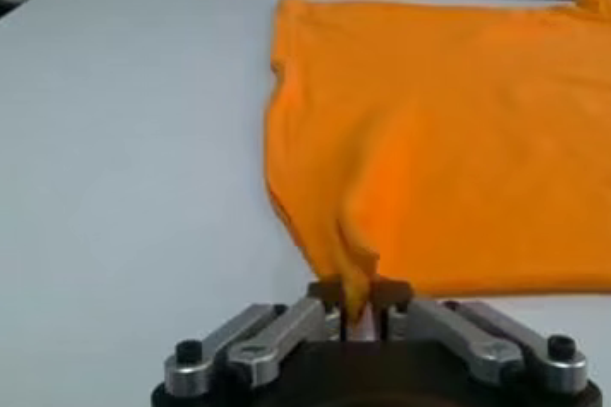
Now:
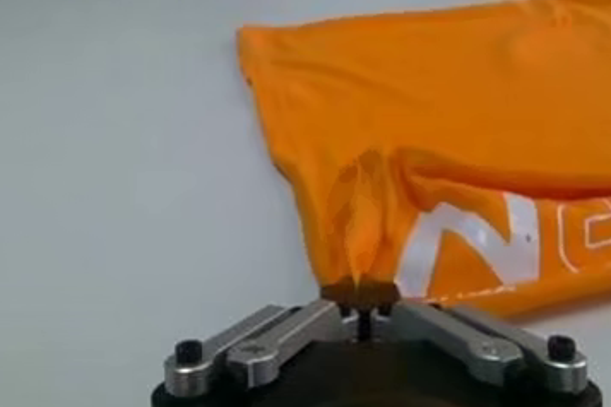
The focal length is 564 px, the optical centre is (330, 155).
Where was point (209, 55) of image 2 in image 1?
[266, 80]
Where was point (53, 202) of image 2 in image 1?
[68, 202]
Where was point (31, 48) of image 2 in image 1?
[95, 50]
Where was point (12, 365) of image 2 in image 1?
out of view
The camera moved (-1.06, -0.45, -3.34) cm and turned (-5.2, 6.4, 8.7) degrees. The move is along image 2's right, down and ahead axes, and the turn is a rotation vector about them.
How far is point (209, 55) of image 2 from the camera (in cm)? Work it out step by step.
In image 1: (266, 80)
Lens distortion: small
With the camera's turn undone = (266, 80) rotated by (5.2, -6.4, -8.7) degrees = (185, 41)
Disparity in x = 185 − 209 = -24 px
Pixels from centre = 185 − 330 = -145 px
Depth = (focal length × move right − pixels from centre × move ahead) / disparity = (564 × (-1.06) − (-145) × (-3.34)) / (-24) = (-597.84 − 484.3) / (-24) = -1082.14 / (-24) = 45.1 cm
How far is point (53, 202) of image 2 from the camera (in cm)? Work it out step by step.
In image 1: (68, 202)
Lens distortion: small
With the camera's turn undone = (68, 202) rotated by (5.2, -6.4, -8.7) degrees = (-4, 198)
Disparity in x = -4 − 53 = -57 px
Pixels from centre = -4 − 330 = -334 px
Depth = (focal length × move right − pixels from centre × move ahead) / disparity = (564 × (-1.06) − (-334) × (-3.34)) / (-57) = (-597.84 − 1115.56) / (-57) = -1713.4 / (-57) = 30.1 cm
